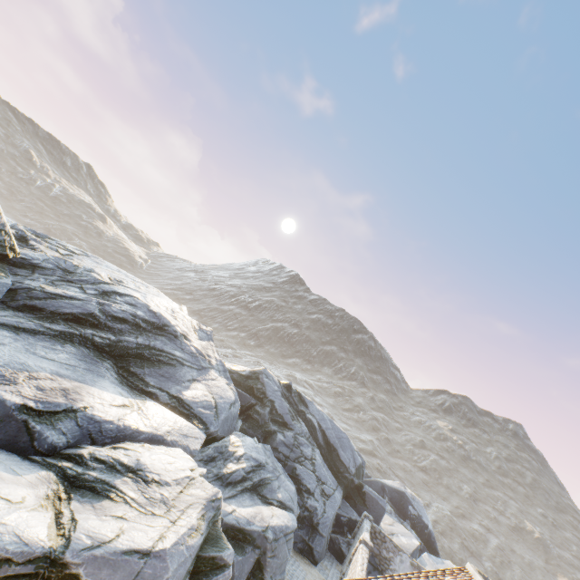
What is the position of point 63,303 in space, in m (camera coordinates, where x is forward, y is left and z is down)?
(13.18, 10.28, 0.60)

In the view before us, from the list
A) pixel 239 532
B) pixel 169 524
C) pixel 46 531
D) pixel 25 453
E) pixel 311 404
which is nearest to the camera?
pixel 46 531

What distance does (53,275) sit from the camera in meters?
14.7

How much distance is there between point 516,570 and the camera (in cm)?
4262

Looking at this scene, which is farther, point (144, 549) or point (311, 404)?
point (311, 404)

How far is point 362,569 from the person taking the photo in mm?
12328

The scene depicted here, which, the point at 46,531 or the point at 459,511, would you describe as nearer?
the point at 46,531

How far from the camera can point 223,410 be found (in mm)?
16062

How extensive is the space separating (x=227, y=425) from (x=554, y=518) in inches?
3928

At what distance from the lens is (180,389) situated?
15.1 m

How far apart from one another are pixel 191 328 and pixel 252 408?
315 inches

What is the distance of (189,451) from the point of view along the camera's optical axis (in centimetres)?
1162

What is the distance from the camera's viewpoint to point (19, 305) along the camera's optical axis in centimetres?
1205

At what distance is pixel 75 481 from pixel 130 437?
7.93ft

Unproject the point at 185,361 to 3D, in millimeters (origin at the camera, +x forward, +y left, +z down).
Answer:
(17094, 6170, 4193)

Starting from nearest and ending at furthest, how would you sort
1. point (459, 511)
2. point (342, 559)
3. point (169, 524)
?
point (169, 524) → point (342, 559) → point (459, 511)

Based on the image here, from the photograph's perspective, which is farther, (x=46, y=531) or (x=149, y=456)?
(x=149, y=456)

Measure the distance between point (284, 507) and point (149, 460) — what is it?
8.98 metres

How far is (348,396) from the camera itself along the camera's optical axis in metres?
77.1

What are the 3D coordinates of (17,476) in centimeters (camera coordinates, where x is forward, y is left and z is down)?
(696, 653, 447)

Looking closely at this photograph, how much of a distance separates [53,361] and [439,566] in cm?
2973

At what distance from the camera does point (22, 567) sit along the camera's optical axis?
17.0 feet

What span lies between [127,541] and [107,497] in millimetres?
1618
